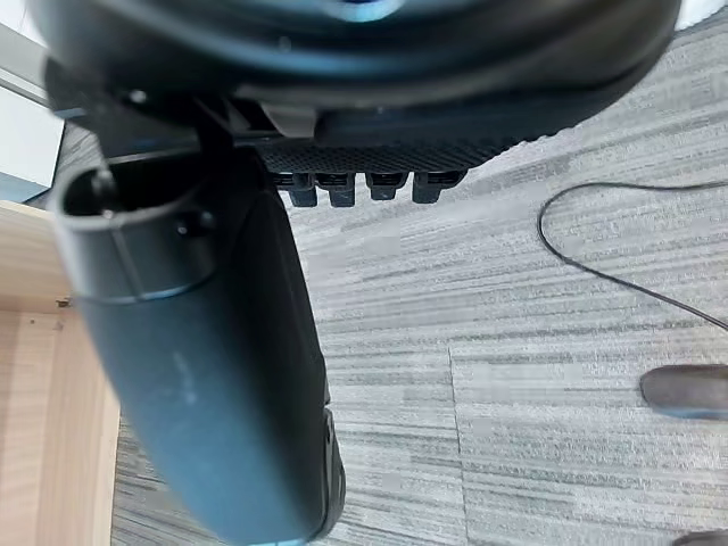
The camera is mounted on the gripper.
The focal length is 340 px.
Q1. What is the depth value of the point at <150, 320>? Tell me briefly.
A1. From the viewpoint of this photo, the point at <150, 320> is 0.047m away.

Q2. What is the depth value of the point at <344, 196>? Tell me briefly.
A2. From the viewpoint of this photo, the point at <344, 196> is 0.145m away.

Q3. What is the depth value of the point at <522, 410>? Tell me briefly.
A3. From the viewpoint of this photo, the point at <522, 410> is 0.549m away.

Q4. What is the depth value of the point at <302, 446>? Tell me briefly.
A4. From the viewpoint of this photo, the point at <302, 446> is 0.067m away.

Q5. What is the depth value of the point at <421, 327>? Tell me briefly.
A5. From the viewpoint of this photo, the point at <421, 327> is 0.660m away.

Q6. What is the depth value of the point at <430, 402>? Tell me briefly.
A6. From the viewpoint of this photo, the point at <430, 402> is 0.626m away.

